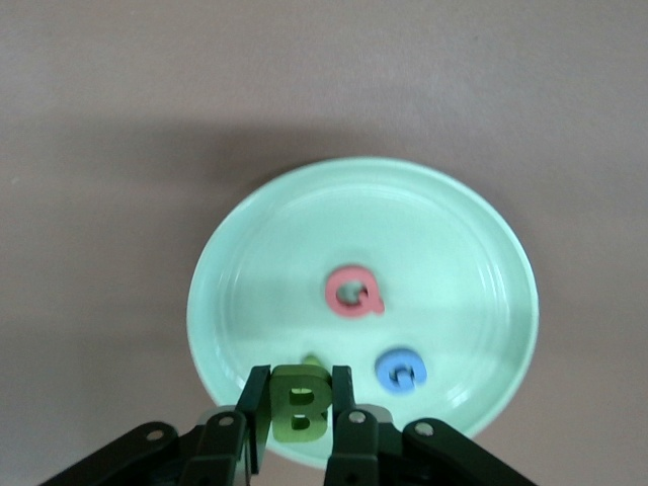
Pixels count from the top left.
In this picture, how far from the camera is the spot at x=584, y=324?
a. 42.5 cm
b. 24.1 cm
b
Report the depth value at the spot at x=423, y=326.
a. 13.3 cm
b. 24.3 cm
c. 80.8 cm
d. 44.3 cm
b
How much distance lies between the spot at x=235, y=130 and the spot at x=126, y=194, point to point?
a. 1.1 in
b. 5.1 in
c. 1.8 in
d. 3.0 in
d
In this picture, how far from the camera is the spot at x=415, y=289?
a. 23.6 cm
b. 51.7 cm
a
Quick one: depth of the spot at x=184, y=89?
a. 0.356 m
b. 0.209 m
b
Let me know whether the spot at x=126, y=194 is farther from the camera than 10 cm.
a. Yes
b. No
a
